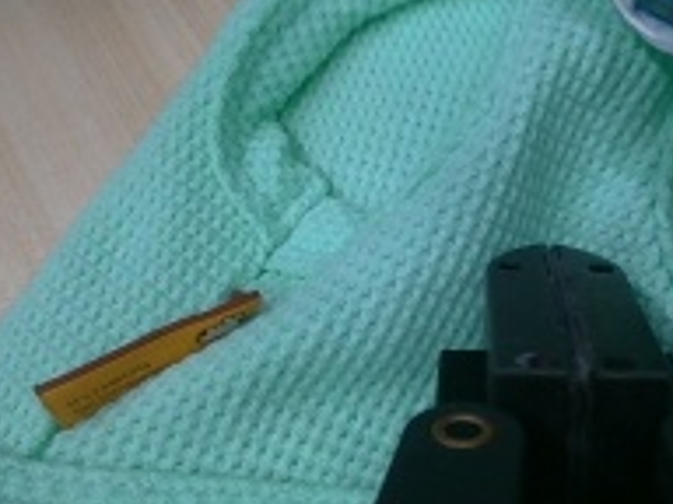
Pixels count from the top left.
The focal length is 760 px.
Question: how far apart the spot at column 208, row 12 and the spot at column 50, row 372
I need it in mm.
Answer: Around 78 millimetres.

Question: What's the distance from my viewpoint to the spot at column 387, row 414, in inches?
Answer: The spot at column 387, row 414 sits about 3.6 inches away.

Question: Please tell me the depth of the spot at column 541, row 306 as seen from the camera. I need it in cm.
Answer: 8.0 centimetres from the camera.

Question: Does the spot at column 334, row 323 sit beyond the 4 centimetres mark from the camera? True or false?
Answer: true

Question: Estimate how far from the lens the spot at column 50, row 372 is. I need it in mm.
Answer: Looks like 129 millimetres.

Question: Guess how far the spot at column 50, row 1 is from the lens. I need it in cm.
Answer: The depth is 17.6 centimetres.

